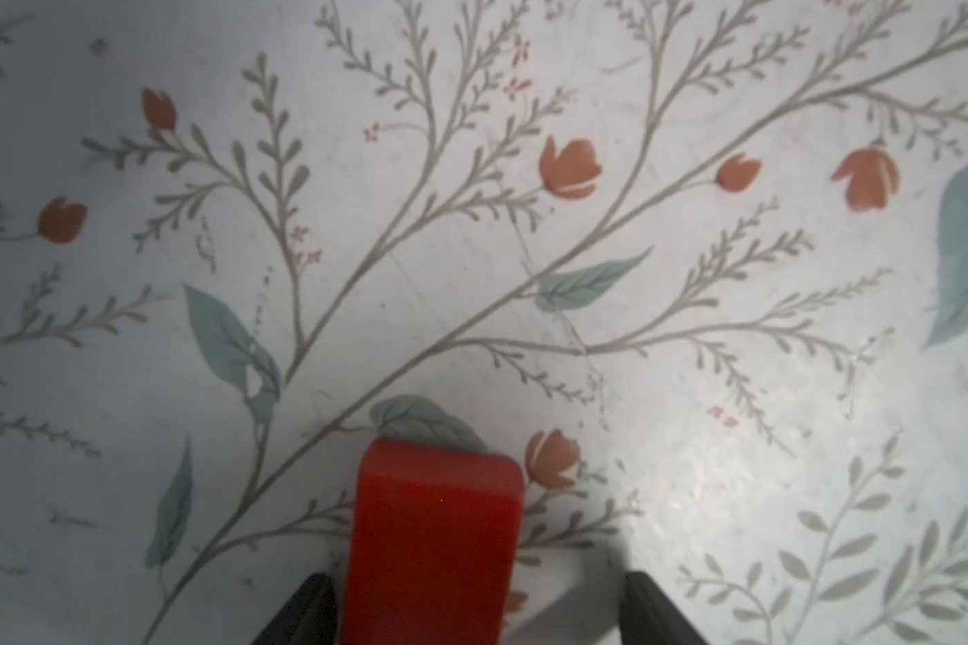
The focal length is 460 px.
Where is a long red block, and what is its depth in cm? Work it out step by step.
Location: (440, 501)
Opposite edges: (346, 590), (504, 608)
Size in the image = √((504 - 346)² + (608 - 590)²) = 159 px
Real size ≈ 2.9 cm
Depth = focal length × real size / size in the image = 460 × 2.9 / 159 = 8.4 cm
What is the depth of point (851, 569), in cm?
9.6
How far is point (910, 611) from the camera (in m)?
0.10
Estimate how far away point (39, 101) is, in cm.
8.4
